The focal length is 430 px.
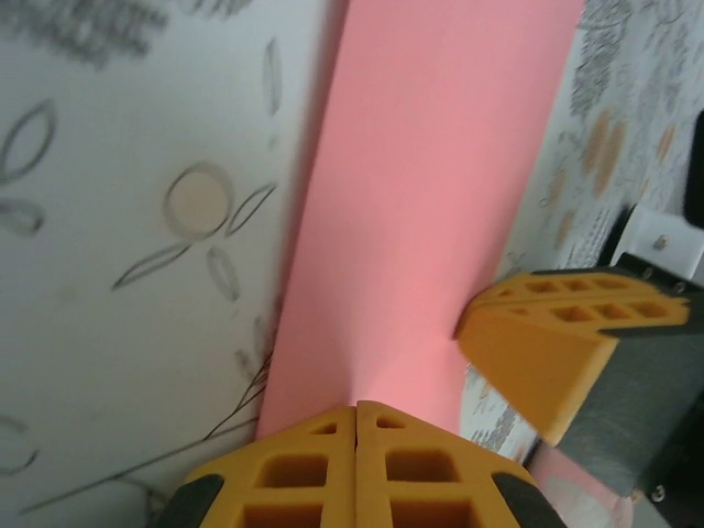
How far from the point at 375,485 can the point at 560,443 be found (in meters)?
0.086

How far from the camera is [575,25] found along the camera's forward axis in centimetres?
12.6

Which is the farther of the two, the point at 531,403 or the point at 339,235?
the point at 531,403

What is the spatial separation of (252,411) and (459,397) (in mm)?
109

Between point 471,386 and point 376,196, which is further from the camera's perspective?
point 471,386

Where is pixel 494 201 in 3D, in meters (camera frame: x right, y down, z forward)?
(0.043, -0.018, 0.126)

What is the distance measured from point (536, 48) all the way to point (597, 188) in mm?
139

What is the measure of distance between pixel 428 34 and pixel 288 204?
1.62 inches

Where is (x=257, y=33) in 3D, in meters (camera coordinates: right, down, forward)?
(-0.011, -0.028, 0.052)

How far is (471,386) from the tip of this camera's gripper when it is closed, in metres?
0.093

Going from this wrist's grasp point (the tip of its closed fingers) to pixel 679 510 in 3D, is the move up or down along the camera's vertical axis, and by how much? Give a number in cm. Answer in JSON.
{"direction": "down", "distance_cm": 3.9}

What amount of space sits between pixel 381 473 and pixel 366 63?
0.063 meters

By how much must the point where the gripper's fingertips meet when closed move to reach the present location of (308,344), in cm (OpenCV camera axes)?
(-0.9, -2.0, -1.2)

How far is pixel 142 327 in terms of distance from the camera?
0.054 metres

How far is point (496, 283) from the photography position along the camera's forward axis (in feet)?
0.502

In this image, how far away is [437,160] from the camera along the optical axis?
93mm

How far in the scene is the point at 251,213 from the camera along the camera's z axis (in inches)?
2.40

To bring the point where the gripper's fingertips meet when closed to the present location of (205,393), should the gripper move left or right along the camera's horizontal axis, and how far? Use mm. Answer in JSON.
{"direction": "left", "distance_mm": 24}

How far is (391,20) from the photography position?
69 mm

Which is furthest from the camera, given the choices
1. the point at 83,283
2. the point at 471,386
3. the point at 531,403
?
the point at 471,386

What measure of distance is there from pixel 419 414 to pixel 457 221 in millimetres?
65

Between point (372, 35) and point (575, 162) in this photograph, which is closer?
point (372, 35)

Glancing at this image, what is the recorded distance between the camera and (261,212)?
0.204 feet

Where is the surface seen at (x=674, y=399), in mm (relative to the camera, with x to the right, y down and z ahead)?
(93, 38, 121)

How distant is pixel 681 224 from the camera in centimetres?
28.6

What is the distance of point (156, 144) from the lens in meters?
0.048

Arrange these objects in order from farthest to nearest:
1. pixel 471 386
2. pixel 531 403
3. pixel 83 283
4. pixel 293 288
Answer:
pixel 471 386 → pixel 531 403 → pixel 293 288 → pixel 83 283
